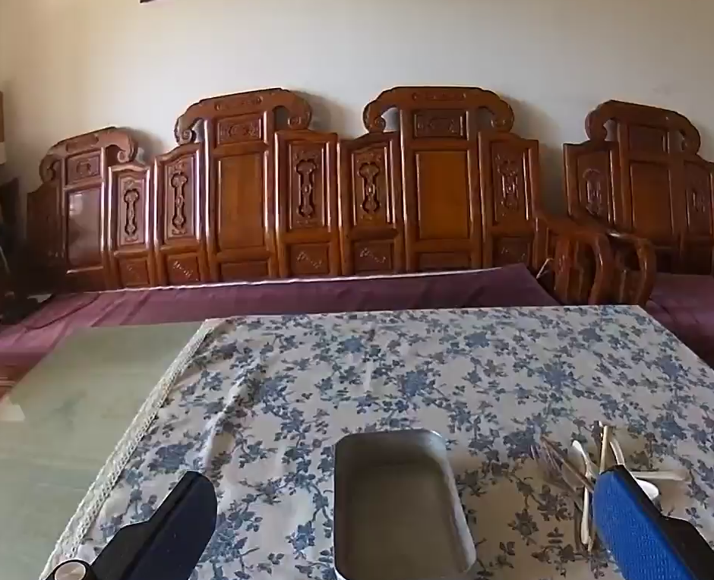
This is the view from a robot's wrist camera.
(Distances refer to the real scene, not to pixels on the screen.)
Distance from the spot at pixel 49,194 to the spot at pixel 375,374? -> ~69.5 inches
What is the depth value of the spot at pixel 375,374? -> ~29.3 inches
Which lies at the greater depth: the spot at pixel 525,572 or the spot at pixel 49,194? -> The spot at pixel 49,194
